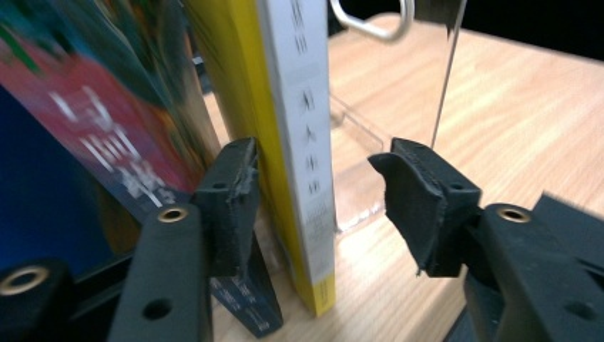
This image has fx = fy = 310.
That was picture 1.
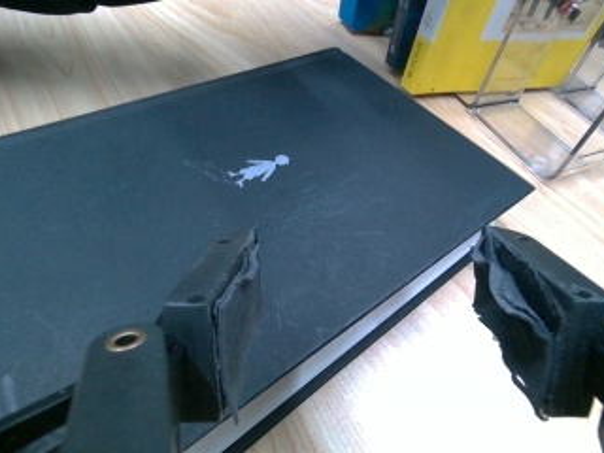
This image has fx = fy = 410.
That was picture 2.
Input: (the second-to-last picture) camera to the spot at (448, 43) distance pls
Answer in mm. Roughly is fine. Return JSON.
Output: {"value_mm": 159}
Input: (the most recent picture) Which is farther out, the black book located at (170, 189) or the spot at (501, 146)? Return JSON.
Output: {"value": "spot at (501, 146)"}
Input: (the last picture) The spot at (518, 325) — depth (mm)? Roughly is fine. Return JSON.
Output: {"value_mm": 74}
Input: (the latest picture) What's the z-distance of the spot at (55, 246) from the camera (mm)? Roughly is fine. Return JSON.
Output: {"value_mm": 141}
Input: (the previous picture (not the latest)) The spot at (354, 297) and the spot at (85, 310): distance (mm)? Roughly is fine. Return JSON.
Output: {"value_mm": 147}
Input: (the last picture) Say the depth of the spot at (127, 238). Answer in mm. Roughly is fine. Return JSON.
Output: {"value_mm": 146}
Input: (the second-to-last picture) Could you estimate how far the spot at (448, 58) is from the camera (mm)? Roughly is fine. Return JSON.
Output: {"value_mm": 163}
